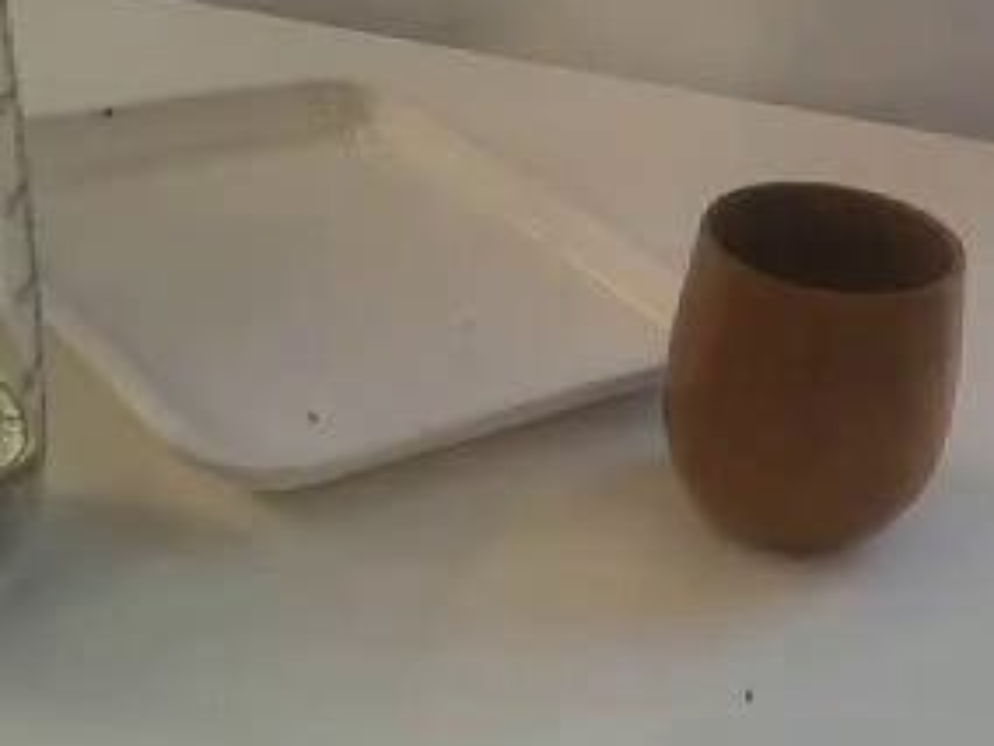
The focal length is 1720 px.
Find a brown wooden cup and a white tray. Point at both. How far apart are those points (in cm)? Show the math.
Brown wooden cup: at (817, 330), depth ≈ 39.7 cm
White tray: at (313, 285), depth ≈ 53.4 cm
Gap in the image plane ≈ 15.2 cm
Depth gap = 53.4 - 39.7 = 13.7 cm
Distance = √(gap in the image plane² + depth gap²) = √(15.2² + 13.7²) = 20.5 cm
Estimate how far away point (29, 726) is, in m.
0.36
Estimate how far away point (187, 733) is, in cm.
36.4
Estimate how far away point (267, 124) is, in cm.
61.9
